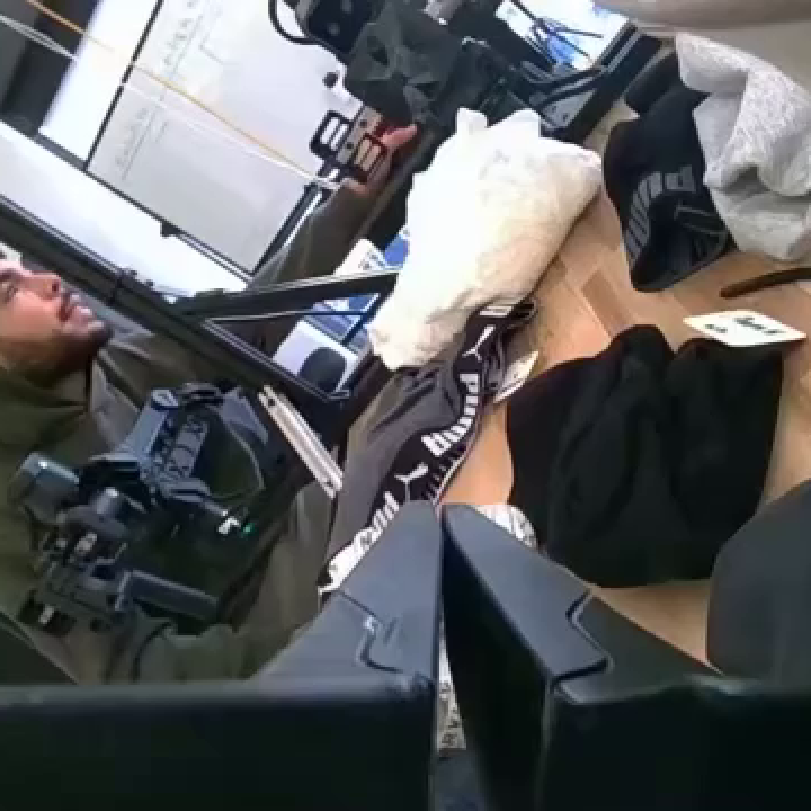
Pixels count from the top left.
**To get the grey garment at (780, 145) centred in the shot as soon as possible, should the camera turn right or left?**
right

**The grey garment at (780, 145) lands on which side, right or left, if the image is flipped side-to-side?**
left

